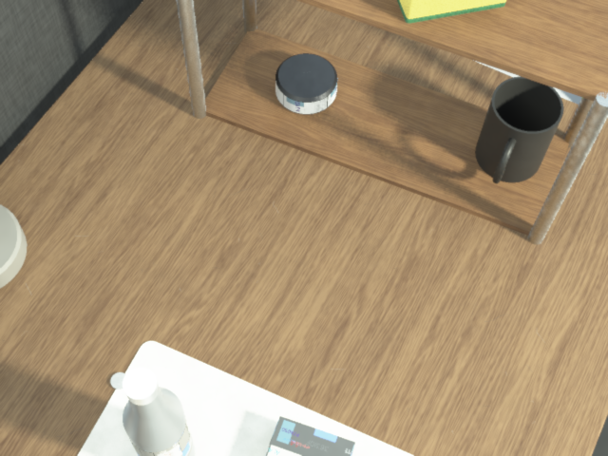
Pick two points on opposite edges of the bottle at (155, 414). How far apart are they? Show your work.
True size ~ 5.8 cm
Endpoints: (124, 424), (182, 406)
Size in the image = sqrt((182 - 124)**2 + (424 - 406)**2) = 61 px
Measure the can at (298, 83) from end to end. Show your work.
True size ~ 8.2 cm
Endpoints: (275, 83), (336, 83)
Size in the image = 336 - 275 = 61 px
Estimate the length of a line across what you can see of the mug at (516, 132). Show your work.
True size ~ 8.6 cm
Endpoints: (484, 121), (549, 143)
Size in the image = sqrt((549 - 484)**2 + (143 - 121)**2) = 69 px
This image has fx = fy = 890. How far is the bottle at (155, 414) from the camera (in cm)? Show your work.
Depth = focal length * true size / size in the image = 890 * 5.8 / 61 = 84.6 cm
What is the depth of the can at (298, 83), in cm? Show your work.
Depth = focal length * true size / size in the image = 890 * 8.2 / 61 = 119.6 cm
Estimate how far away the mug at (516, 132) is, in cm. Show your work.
Depth = focal length * true size / size in the image = 890 * 8.6 / 69 = 110.9 cm
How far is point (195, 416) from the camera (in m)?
1.021
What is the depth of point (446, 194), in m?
1.168
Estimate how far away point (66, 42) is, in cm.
125.3
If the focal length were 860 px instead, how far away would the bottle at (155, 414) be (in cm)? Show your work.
Depth = focal length * true size / size in the image = 860 * 5.8 / 61 = 81.8 cm
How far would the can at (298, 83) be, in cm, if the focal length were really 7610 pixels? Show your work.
Depth = focal length * true size / size in the image = 7610 * 8.2 / 61 = 1023.0 cm
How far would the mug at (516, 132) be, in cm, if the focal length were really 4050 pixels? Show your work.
Depth = focal length * true size / size in the image = 4050 * 8.6 / 69 = 504.8 cm
